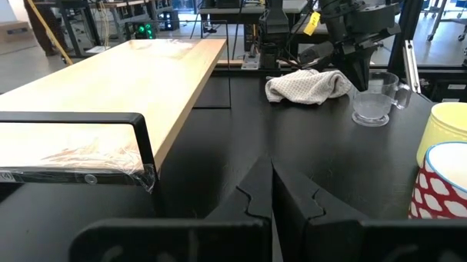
Which way, right or left, is the wrong direction to pan the camera to centre the yellow mug seen at (458, 127)?
Answer: left
To line up the gripper with the patterned mug seen at (451, 194), which way, left or right, should the patterned mug seen at (451, 194) be moved in the camera's view?
Answer: left
A shout from the camera bounces off each object. Which of the yellow mug seen at (458, 127) or the patterned mug seen at (451, 194) sends its echo back quicker?
Answer: the patterned mug
